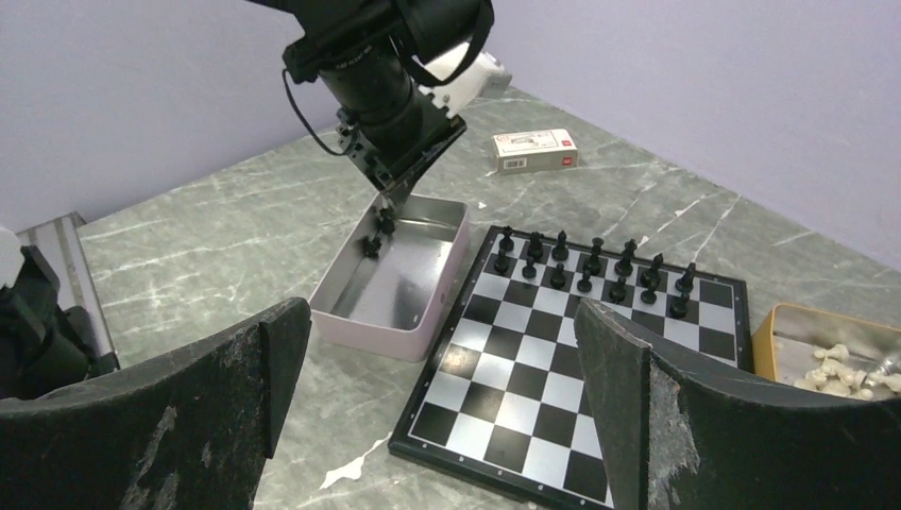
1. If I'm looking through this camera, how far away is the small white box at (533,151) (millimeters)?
Approximately 636 mm
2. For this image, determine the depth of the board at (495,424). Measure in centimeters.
Approximately 38.3 cm
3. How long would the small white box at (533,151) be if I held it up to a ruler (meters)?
Approximately 0.113 m
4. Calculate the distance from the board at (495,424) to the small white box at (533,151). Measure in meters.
Approximately 0.387 m
